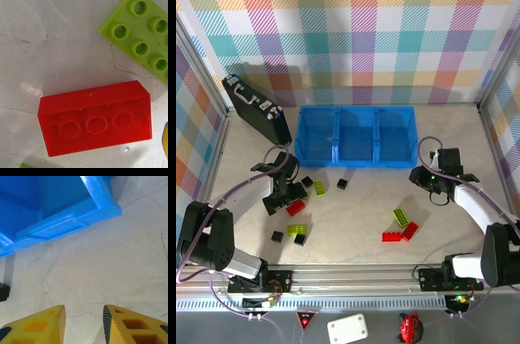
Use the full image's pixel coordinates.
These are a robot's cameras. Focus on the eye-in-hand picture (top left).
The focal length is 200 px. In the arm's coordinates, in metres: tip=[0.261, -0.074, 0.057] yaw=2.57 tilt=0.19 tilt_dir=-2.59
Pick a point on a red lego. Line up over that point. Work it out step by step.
Red lego: pixel (95, 125)
Where the gripper would land: (67, 108)
Error right in the picture ≈ 0.016 m
Error up in the picture ≈ -0.011 m
Picture right, in the arm's axes = (cos(yaw), sin(yaw)) = (cos(2.57), sin(2.57)) = (-0.841, 0.541)
Picture up, in the arm's axes = (-sin(yaw), cos(yaw)) = (-0.541, -0.841)
Move = error right * picture right + error up * picture up = 0.016 * (-0.841, 0.541) + (-0.011) * (-0.541, -0.841) = (-0.008, 0.018) m
Target = tip + move = (0.261, -0.074) + (-0.008, 0.018) = (0.253, -0.056) m
Distance to move = sqrt((-0.008)^2 + 0.018^2) = 0.01970 m
Lined up already (within 0.02 m)? 0.01970 < 0.02, so yes
